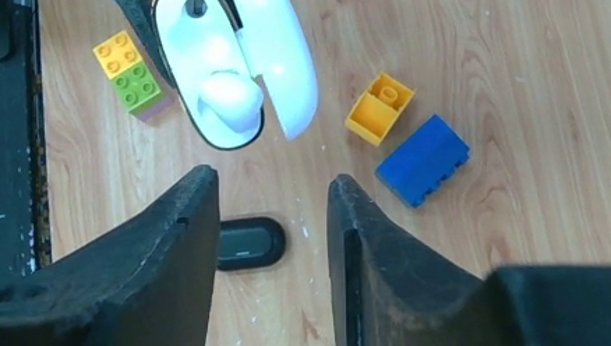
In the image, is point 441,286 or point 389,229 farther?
point 389,229

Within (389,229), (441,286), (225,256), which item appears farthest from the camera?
(225,256)

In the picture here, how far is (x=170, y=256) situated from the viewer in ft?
0.334

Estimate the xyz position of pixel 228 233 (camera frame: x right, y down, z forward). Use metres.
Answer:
(-0.061, 0.046, 0.476)

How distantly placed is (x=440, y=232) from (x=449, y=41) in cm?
16.2

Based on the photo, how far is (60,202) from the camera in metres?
0.507

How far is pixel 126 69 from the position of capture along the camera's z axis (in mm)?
479

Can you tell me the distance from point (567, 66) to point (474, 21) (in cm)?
8.5

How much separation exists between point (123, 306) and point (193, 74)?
0.351ft

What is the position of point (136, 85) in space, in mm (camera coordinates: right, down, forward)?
(-137, -71, 478)

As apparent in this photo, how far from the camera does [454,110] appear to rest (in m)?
0.501

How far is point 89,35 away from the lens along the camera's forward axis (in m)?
0.523

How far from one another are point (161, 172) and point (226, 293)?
114 millimetres

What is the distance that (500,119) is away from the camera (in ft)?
1.634

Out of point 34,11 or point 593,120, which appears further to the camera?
point 34,11

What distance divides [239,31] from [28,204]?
410 mm

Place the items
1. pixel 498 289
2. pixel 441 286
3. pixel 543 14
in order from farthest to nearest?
pixel 543 14, pixel 441 286, pixel 498 289

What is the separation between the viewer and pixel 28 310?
67 mm

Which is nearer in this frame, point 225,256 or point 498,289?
point 498,289

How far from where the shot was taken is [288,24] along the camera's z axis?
0.157 m

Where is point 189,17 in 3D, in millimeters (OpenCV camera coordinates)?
(-33, -45, 168)

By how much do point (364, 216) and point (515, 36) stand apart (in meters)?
0.448

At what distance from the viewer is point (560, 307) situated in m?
0.035
